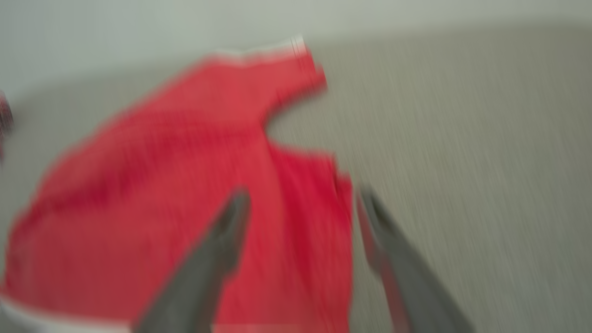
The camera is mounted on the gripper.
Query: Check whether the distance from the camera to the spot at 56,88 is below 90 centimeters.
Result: yes
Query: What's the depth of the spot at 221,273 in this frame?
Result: 7.7 centimeters
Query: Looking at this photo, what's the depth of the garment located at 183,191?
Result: 22.9 centimeters
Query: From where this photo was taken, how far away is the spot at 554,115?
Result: 21.9 centimeters
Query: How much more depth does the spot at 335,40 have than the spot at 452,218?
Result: 21.3 centimeters
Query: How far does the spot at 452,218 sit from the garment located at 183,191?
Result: 21.2 centimeters
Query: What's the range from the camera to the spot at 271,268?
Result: 18.1 centimeters
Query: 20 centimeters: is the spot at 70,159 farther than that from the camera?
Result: yes
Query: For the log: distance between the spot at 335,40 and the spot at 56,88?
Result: 49.4 centimeters
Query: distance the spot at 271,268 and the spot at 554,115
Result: 27.6 centimeters
